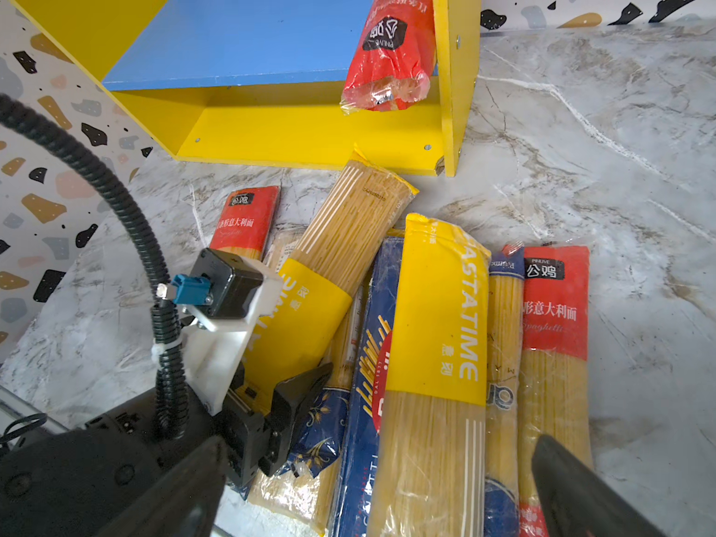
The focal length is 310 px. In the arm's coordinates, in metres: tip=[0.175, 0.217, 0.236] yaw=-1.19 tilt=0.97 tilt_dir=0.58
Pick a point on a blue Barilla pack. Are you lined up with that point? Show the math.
Blue Barilla pack: at (372, 336)
Going straight down, the gripper lands at: (434, 448)
Error right in the picture: about -0.053 m
Error up in the picture: about 0.086 m
Picture right, in the arm's axes = (cos(yaw), sin(yaw)) = (cos(-1.19), sin(-1.19)) = (0.372, -0.928)
Picture up, in the arm's axes = (-sin(yaw), cos(yaw)) = (0.928, 0.372)
Move = error right * picture right + error up * picture up = -0.053 * (0.372, -0.928) + 0.086 * (0.928, 0.372) = (0.060, 0.081) m
New position = tip + move = (0.175, 0.217) + (0.060, 0.081) = (0.235, 0.298) m
Distance to move = sqrt(0.060^2 + 0.081^2) = 0.101 m
Lined up (within 0.02 m)? 0.101 >= 0.02, so no
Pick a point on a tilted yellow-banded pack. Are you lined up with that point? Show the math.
Tilted yellow-banded pack: at (351, 216)
Going straight down, the gripper lands at: (434, 448)
Error right in the picture: about -0.067 m
Error up in the picture: about 0.196 m
Picture right, in the arm's axes = (cos(yaw), sin(yaw)) = (cos(-1.19), sin(-1.19)) = (0.372, -0.928)
Picture up, in the arm's axes = (-sin(yaw), cos(yaw)) = (0.928, 0.372)
Move = error right * picture right + error up * picture up = -0.067 * (0.372, -0.928) + 0.196 * (0.928, 0.372) = (0.157, 0.135) m
New position = tip + move = (0.175, 0.217) + (0.157, 0.135) = (0.332, 0.352) m
Distance to move = sqrt(0.157^2 + 0.135^2) = 0.207 m
Lined up (within 0.02 m)? 0.207 >= 0.02, so no
